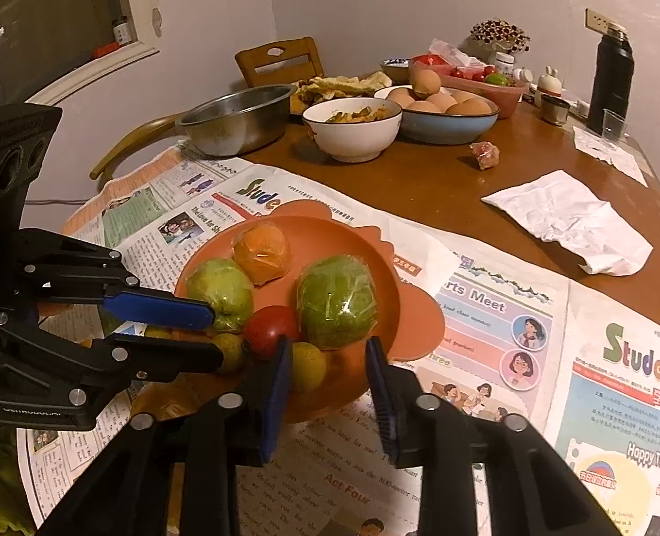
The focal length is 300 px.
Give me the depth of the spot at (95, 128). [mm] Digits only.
707

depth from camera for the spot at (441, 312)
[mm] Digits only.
148

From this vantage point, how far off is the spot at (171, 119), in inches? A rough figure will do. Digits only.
35

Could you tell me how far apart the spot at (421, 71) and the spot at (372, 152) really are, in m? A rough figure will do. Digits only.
0.19

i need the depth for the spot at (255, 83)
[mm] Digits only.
935

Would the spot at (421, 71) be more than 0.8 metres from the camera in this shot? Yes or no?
no

